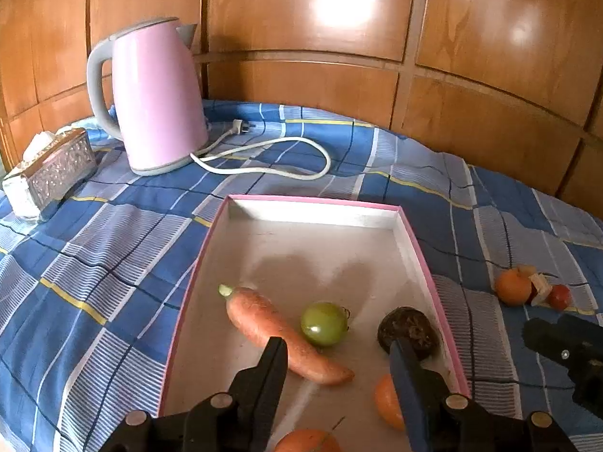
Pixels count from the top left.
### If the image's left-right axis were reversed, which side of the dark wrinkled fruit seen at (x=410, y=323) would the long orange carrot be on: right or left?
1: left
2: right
2

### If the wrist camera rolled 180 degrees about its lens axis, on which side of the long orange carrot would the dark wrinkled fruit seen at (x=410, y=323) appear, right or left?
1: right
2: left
2

